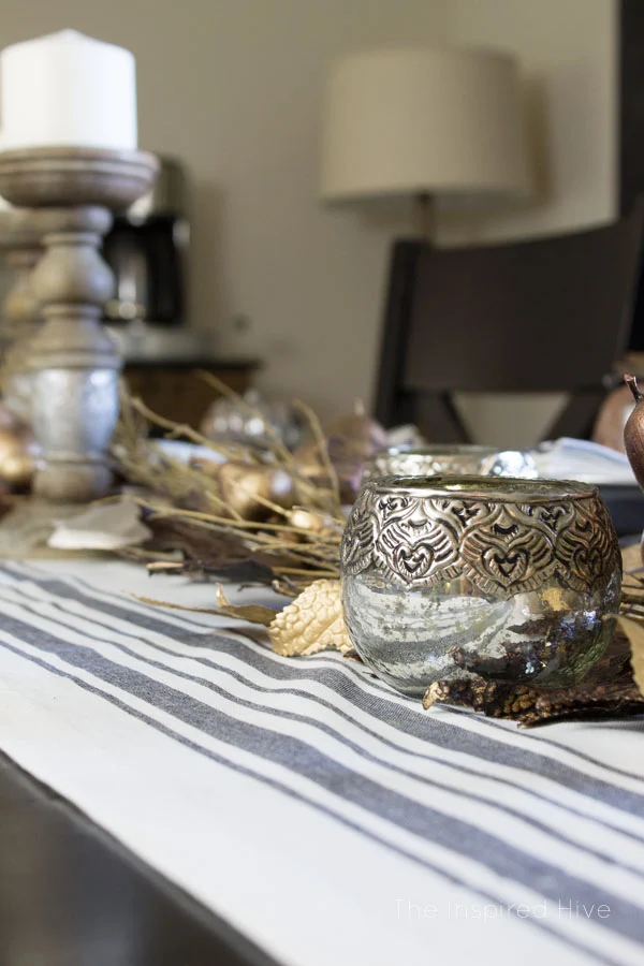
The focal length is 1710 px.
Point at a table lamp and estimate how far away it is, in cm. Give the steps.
Location: (423, 127)
Endpoints: (324, 131), (522, 125)
Size in pixels = √((522 - 324)² + (131 - 125)²) = 198 px
Real size ≈ 34.9 cm
Depth = focal length · real size / size in pixels = 1710 · 34.9 / 198 = 301.4 cm
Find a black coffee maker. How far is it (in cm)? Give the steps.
Location: (150, 254)
Endpoints: (135, 327), (167, 158)
Size in pixels = √((167 - 135)² + (327 - 158)²) = 172 px
Real size ≈ 33.5 cm
Depth = focal length · real size / size in pixels = 1710 · 33.5 / 172 = 333.1 cm
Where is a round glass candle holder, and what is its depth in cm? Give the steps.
Location: (479, 579)
Endpoints: (344, 576), (620, 581)
Size in pixels = √((620 - 344)² + (581 - 576)²) = 276 px
Real size ≈ 9.0 cm
Depth = focal length · real size / size in pixels = 1710 · 9.0 / 276 = 55.8 cm
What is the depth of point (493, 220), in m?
3.732
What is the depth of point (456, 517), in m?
0.548
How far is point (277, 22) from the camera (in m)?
3.573
